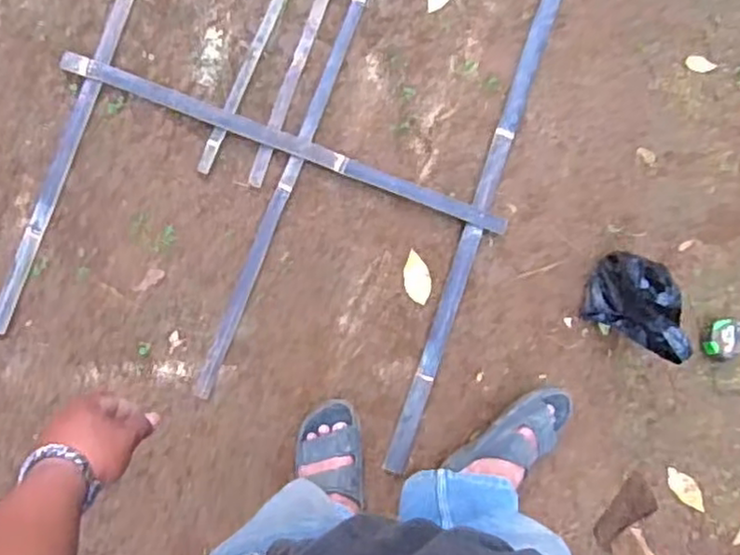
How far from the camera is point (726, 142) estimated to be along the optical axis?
4.801ft

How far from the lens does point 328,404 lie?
50.27 inches

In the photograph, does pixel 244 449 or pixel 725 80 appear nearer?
pixel 244 449

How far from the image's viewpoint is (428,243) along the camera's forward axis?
136.8 cm

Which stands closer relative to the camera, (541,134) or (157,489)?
(157,489)

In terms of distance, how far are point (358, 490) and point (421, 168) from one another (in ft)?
2.043

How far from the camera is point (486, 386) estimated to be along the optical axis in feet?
4.387

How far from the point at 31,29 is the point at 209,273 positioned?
58.3cm

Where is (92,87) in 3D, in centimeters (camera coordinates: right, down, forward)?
(-52.7, -36.0, 133.1)

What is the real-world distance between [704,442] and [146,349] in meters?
1.077

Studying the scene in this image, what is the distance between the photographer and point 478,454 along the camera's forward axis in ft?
4.146

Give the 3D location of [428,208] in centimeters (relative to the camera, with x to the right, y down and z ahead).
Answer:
(11.2, -13.4, 137.0)

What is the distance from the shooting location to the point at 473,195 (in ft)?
4.509

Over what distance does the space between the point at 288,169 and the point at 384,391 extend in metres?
0.464

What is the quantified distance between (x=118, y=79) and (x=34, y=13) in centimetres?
21.5

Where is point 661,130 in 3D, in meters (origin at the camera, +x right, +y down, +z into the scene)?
(0.583, -0.293, 1.439)

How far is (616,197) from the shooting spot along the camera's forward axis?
4.652 ft

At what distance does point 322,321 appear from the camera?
4.375ft

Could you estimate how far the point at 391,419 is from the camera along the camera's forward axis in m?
1.321

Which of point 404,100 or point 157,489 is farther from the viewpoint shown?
point 404,100

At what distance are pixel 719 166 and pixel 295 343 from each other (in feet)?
3.024
